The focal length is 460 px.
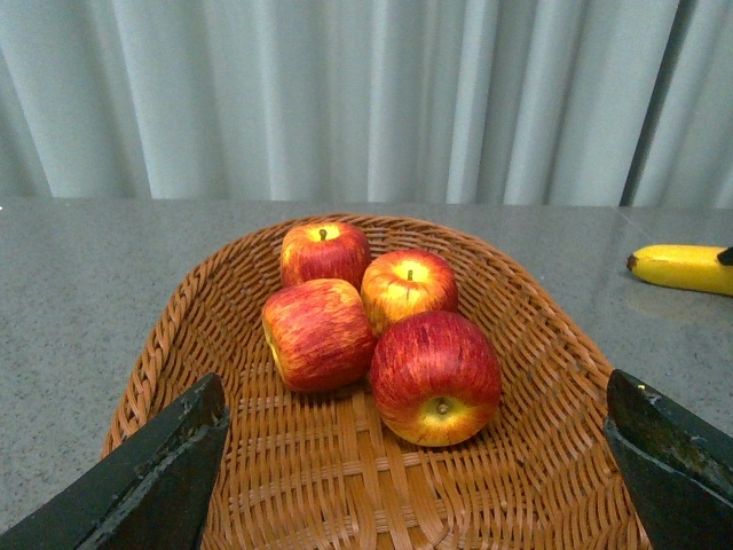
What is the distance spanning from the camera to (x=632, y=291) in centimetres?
42.8

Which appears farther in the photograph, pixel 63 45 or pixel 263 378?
pixel 63 45

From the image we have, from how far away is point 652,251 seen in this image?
16.94 inches

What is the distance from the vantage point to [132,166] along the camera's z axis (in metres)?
0.653

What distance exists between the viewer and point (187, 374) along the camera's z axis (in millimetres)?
254

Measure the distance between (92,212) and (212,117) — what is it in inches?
7.87

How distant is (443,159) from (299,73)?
8.58 inches

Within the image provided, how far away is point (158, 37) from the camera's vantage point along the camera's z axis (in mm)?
533

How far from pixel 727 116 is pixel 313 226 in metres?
0.572

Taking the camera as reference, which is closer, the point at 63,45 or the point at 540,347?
the point at 540,347

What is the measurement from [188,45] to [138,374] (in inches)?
18.84

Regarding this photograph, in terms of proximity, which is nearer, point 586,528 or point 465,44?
point 586,528

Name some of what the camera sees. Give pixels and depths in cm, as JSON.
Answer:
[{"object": "apples", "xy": [321, 332], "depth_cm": 25.7}]

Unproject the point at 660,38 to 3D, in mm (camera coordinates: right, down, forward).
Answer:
(334, -276, 514)

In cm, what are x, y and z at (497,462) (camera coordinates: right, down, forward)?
(7.1, 9.7, 24.5)

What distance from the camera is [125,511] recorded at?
6.4 centimetres

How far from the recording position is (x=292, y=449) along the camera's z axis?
0.830 feet

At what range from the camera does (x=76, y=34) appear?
555 millimetres
